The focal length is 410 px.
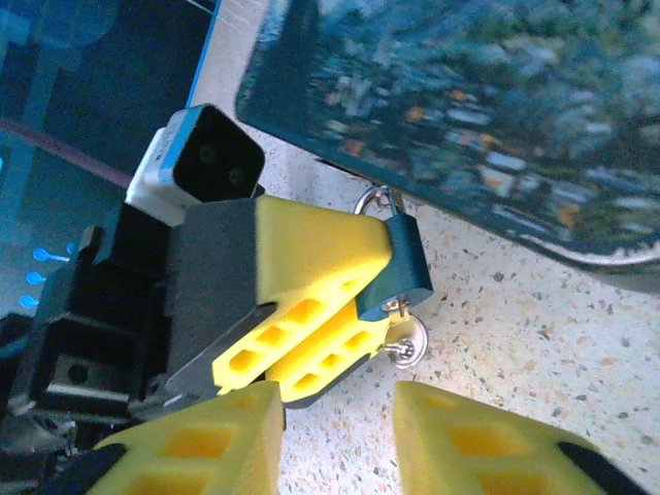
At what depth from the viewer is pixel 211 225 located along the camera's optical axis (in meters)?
0.12

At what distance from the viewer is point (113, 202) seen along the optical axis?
0.64 meters

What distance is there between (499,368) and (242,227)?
3.65 inches

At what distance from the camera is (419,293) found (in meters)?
0.11

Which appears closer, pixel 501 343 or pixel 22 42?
pixel 501 343

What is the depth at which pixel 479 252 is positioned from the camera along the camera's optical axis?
0.482 feet

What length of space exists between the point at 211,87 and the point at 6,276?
1.344 feet

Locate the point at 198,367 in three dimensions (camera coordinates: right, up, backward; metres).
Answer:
(-0.035, -0.031, -0.107)

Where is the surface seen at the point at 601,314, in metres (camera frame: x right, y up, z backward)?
(0.075, -0.017, -0.111)

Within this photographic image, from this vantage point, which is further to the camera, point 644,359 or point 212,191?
point 212,191

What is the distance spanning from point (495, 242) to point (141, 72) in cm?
66.5

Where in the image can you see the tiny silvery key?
(404, 345)

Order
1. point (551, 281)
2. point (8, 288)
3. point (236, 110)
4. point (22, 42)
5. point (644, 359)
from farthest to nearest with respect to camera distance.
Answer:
point (8, 288) > point (22, 42) > point (236, 110) > point (551, 281) > point (644, 359)

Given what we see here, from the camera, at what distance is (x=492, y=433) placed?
2.82 inches

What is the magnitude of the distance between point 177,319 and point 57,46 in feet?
2.13

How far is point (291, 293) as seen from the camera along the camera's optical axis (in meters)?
0.10

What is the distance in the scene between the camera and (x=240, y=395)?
84 mm

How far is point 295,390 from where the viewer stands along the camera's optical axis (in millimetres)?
138
